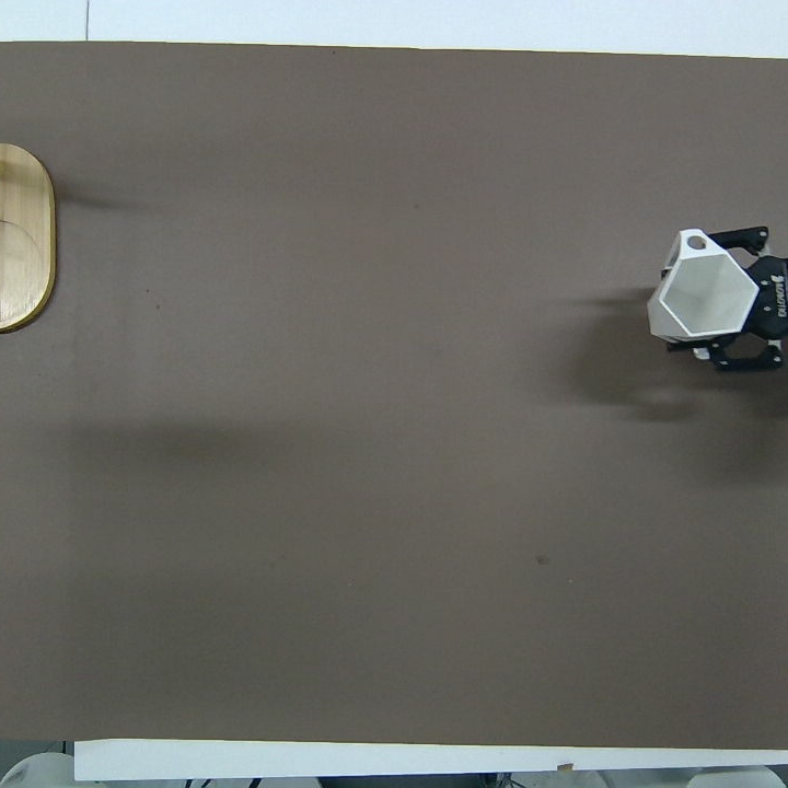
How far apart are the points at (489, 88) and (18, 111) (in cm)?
55.7
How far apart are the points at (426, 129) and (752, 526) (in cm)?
59.1
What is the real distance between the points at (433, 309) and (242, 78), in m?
0.36
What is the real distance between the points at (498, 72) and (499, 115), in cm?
5.1
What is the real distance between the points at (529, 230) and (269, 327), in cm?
32.2
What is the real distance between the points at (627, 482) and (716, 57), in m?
0.52
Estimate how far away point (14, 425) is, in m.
0.84
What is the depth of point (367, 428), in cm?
84.7
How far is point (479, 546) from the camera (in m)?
0.84
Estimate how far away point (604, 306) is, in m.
0.86
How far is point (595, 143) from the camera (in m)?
0.88
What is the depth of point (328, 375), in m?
0.85
